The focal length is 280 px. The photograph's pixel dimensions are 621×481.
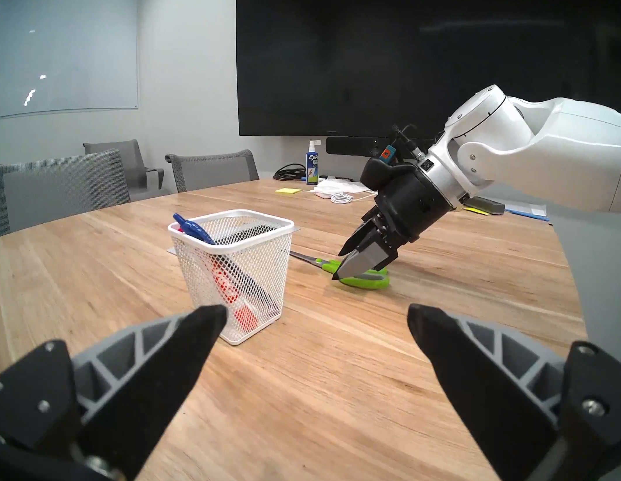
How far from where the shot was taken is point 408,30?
90.4 cm

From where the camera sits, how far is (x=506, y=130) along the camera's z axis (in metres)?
0.269

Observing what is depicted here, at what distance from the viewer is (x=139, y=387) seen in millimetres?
64

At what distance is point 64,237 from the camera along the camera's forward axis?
0.564m

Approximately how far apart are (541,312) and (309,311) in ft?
0.960

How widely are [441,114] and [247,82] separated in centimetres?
96.9

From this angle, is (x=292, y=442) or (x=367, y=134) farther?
(x=367, y=134)

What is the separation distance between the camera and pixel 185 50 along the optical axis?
172.9cm

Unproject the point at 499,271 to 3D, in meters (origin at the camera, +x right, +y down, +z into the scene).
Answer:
(0.308, 0.051, 0.429)

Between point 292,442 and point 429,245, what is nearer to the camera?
point 292,442

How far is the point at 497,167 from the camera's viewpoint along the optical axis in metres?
0.274

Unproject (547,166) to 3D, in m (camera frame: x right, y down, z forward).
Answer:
(0.223, -0.069, 0.232)

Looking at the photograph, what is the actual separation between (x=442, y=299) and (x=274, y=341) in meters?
0.222

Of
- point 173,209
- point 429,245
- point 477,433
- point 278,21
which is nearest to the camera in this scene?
point 477,433

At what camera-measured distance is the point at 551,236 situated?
1.949ft

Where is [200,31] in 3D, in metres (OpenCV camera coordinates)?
(-0.702, -1.321, 1.602)

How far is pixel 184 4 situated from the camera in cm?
162.7

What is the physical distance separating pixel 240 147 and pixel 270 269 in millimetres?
1577

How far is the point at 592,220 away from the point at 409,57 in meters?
0.888

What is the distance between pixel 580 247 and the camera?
0.871 m

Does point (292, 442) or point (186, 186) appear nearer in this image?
point (292, 442)

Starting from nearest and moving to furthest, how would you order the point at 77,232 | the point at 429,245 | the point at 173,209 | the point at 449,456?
1. the point at 449,456
2. the point at 429,245
3. the point at 77,232
4. the point at 173,209

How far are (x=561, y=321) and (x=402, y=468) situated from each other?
28.6 cm
